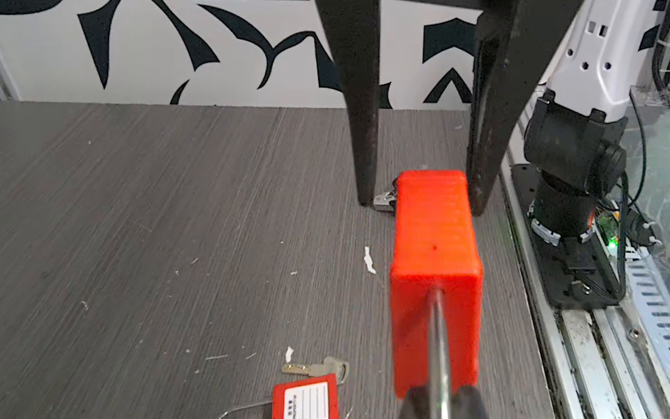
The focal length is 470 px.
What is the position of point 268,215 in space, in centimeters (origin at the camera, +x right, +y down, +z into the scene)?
(-6.5, 0.2, 54.7)

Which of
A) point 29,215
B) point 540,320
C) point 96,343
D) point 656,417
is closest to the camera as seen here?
point 656,417

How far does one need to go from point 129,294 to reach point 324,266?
173 millimetres

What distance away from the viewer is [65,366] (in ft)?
1.443

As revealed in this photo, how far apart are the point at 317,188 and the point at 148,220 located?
0.178 meters

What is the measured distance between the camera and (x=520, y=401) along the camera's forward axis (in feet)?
1.192

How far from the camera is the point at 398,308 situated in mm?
107

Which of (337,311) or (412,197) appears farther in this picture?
(337,311)

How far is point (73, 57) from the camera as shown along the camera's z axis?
2.581 ft

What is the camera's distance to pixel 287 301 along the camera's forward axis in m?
0.459

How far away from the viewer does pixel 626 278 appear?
0.413 meters

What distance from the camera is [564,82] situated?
1.194 ft

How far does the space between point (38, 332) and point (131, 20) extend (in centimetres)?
44.5

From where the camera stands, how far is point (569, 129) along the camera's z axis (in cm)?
37.4

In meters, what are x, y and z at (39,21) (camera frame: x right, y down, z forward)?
(-0.411, -0.259, 0.758)

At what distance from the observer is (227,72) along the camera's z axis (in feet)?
2.520

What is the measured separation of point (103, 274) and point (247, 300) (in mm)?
143

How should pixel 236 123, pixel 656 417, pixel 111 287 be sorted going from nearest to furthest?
pixel 656 417 → pixel 111 287 → pixel 236 123

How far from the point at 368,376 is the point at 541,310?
0.542 feet

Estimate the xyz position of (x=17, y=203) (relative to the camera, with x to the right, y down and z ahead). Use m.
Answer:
(-0.331, -0.012, 0.600)

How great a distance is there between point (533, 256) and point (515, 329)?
0.281 feet

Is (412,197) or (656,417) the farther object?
(656,417)
